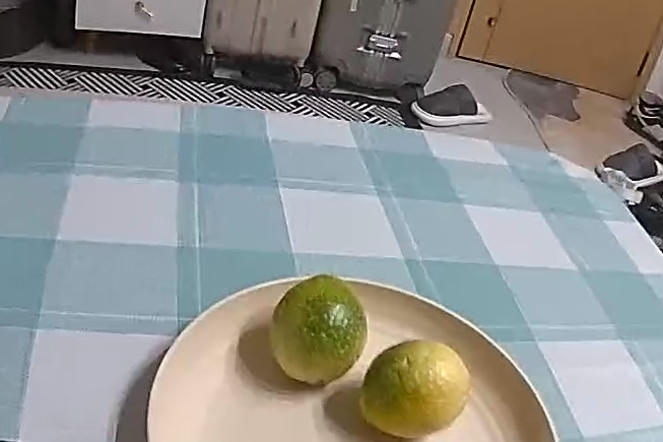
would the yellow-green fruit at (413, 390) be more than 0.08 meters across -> no
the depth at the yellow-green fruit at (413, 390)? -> The yellow-green fruit at (413, 390) sits about 277 millimeters away.
